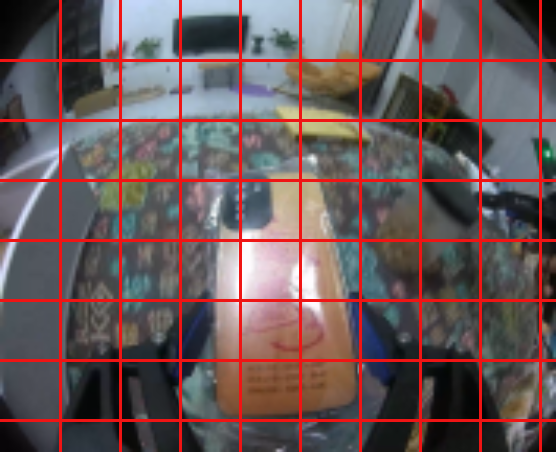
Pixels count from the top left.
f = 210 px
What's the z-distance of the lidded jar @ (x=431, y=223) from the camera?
0.190 m
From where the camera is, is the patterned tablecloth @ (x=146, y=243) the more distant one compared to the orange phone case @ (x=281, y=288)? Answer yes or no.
yes
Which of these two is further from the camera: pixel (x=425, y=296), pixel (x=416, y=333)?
pixel (x=425, y=296)
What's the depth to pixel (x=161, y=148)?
0.285 m
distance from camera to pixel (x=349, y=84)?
1.449 m
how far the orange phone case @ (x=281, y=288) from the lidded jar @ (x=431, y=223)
0.184 m
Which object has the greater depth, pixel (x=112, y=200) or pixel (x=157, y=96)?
pixel (x=157, y=96)
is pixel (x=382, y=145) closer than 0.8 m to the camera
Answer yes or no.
yes
